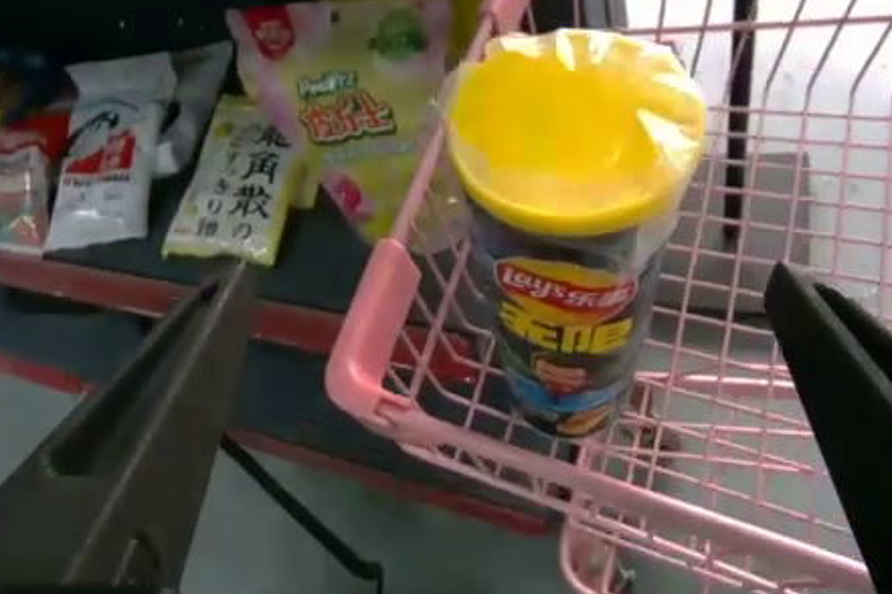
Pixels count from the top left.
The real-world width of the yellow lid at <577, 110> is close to 6.7 cm.
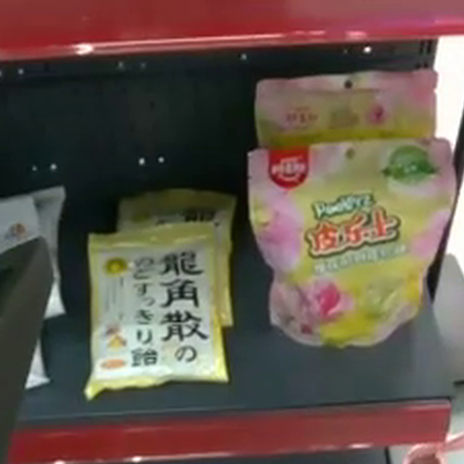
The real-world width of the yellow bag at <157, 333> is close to 11.9 cm.
